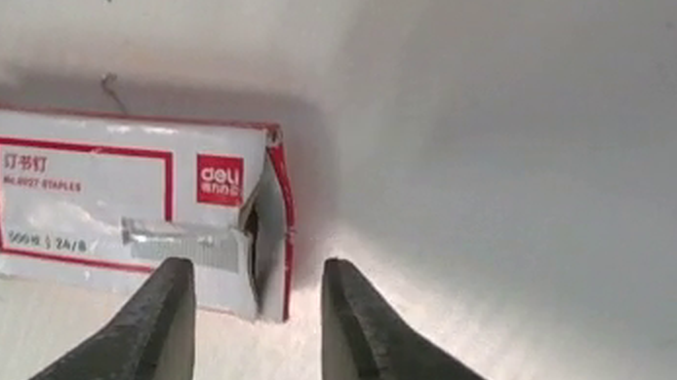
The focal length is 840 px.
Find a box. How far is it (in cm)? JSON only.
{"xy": [106, 191], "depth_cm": 17.6}
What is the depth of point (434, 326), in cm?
17.1
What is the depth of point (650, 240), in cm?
15.3
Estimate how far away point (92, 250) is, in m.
0.180
